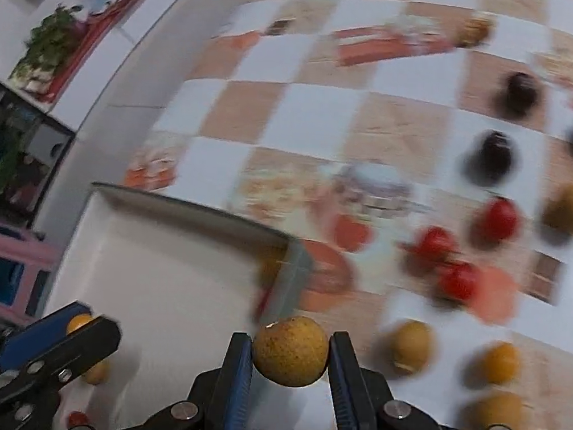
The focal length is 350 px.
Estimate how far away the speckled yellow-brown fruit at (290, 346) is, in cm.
11.8
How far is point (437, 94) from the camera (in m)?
0.208
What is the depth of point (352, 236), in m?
0.203
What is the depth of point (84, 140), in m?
1.449
